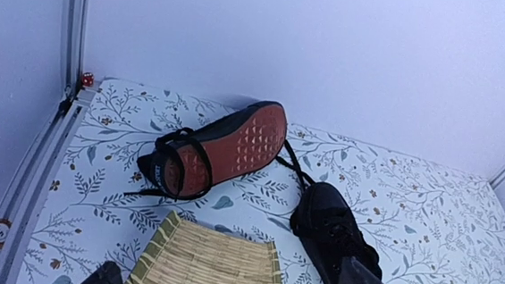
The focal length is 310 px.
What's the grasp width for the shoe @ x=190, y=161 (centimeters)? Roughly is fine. 7 cm.
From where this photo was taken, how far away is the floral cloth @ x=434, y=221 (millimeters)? 502 mm.
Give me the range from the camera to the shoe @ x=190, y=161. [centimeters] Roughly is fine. 36 cm.
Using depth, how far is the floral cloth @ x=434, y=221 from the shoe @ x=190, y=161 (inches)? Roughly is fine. 20 in.
